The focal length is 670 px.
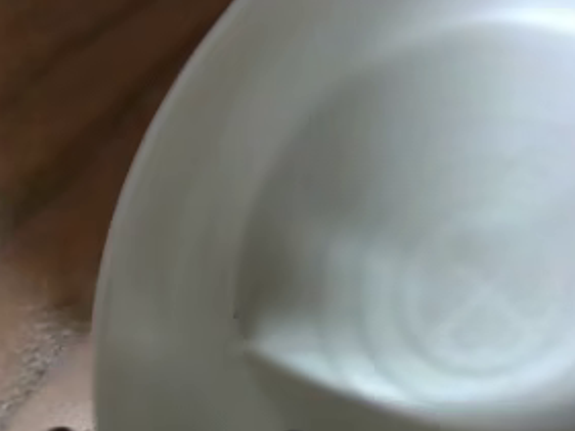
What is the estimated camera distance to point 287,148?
109 millimetres

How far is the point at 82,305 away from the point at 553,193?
3.18 inches

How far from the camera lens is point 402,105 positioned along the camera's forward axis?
0.362ft

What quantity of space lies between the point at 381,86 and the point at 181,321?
0.049 metres

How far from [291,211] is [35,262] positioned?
45 mm

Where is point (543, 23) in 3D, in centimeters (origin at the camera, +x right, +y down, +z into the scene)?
(3.8, -2.9, 11.1)

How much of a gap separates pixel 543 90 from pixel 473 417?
5.5cm

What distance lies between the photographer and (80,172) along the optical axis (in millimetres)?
110

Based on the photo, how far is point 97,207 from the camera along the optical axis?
0.111 metres

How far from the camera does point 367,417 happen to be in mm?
117

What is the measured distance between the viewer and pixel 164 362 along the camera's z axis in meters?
0.100

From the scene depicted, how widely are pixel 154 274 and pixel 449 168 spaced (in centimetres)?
5.0

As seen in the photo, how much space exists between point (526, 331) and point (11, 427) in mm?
93

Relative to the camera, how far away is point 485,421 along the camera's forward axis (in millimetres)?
120

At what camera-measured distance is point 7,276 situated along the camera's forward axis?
111 millimetres

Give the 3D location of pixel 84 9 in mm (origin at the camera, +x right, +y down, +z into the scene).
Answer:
(-33, -34, 106)

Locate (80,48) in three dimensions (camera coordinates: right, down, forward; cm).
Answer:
(-3.4, -2.8, 10.7)

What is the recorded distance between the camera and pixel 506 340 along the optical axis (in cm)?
11.9
